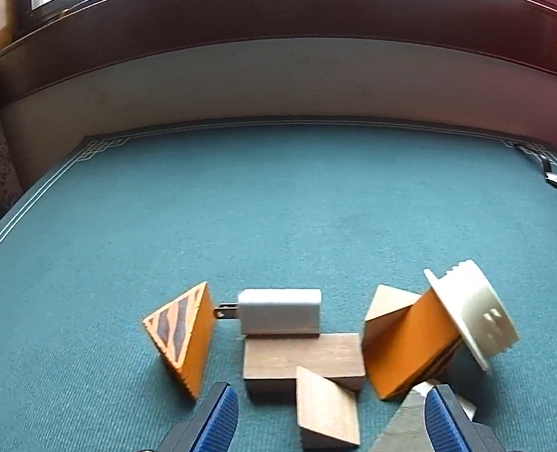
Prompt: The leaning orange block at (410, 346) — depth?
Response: 0.159 metres.

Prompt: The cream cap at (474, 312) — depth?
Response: 0.137 metres.

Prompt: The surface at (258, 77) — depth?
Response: 0.488 metres.

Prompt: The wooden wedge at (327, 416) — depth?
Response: 0.137 metres.

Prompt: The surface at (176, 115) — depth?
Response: 0.525 metres.

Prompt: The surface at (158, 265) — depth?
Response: 0.257 metres.

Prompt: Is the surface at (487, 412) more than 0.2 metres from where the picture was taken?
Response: No.

